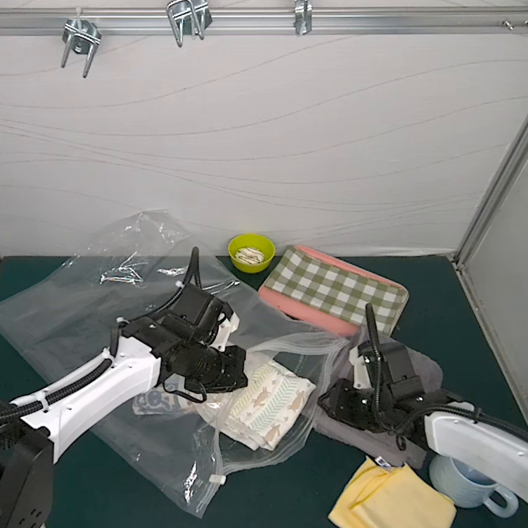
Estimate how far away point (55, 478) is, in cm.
48.1
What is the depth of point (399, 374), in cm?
71.8
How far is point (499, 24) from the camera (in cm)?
80.9
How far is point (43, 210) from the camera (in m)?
1.146
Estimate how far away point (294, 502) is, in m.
0.862
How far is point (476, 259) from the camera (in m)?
1.248
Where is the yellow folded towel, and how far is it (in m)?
(398, 513), 0.840 m
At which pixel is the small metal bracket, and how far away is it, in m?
(302, 17), 0.798 m
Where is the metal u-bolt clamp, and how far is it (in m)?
(80, 34), 0.802 m
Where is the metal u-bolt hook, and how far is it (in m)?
(187, 15), 0.786 m
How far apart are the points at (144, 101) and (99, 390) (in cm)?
63.8
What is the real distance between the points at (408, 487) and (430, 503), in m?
0.041
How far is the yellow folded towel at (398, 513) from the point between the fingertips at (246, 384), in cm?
33.6
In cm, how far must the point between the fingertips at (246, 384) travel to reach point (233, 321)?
11.4
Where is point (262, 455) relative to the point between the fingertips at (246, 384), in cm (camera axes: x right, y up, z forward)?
3.4, -13.9, 5.5
